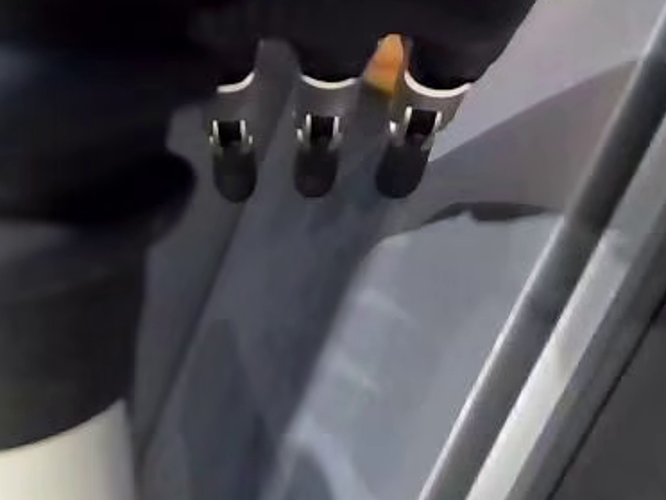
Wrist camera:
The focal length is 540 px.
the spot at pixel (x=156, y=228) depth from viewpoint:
59 mm
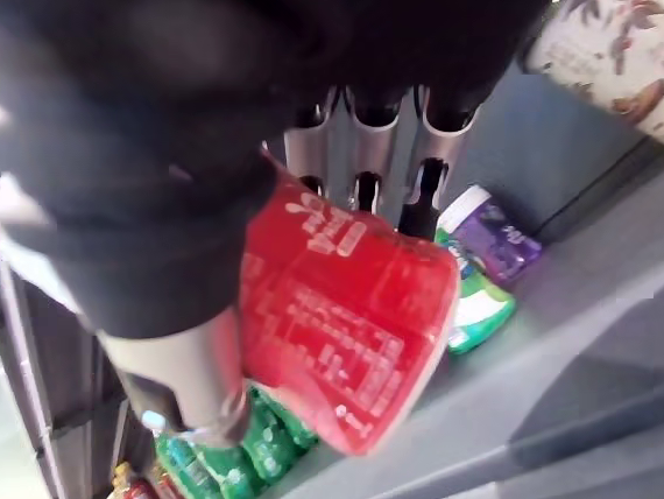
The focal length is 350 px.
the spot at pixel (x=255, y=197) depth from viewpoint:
60 mm
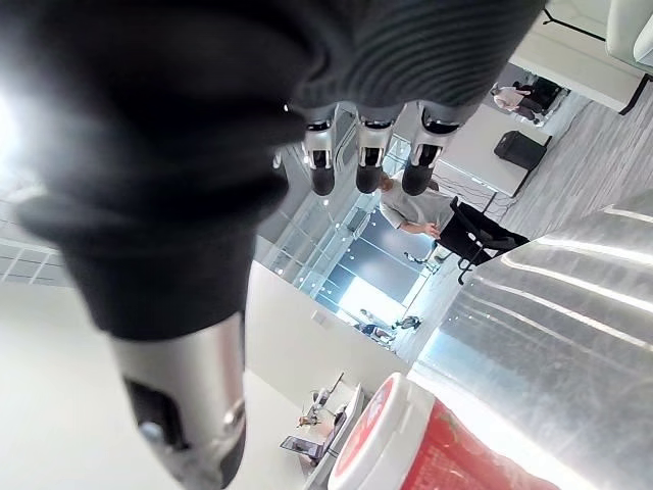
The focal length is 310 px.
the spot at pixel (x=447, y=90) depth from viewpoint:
82 mm
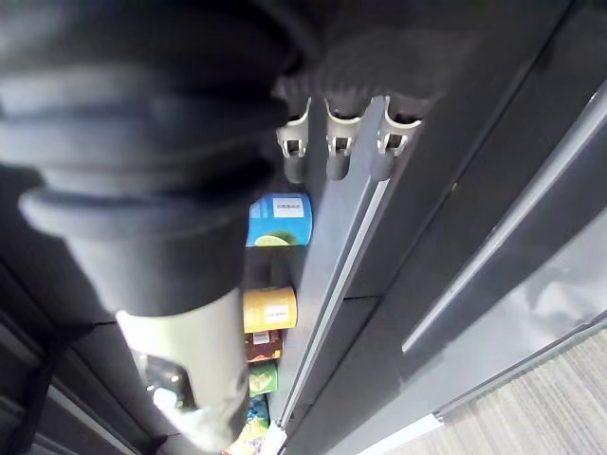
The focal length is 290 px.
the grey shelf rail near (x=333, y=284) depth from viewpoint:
311 mm
